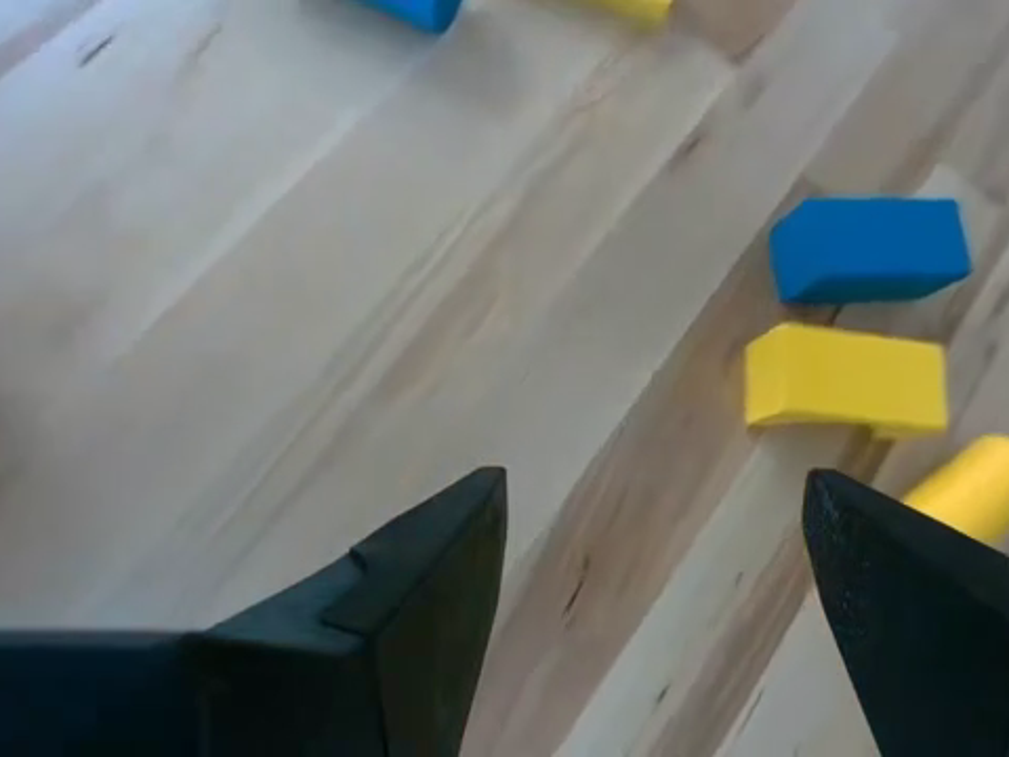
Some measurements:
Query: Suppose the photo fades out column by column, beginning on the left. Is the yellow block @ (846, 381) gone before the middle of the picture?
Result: no
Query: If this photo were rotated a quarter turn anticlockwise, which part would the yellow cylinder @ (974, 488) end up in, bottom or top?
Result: top
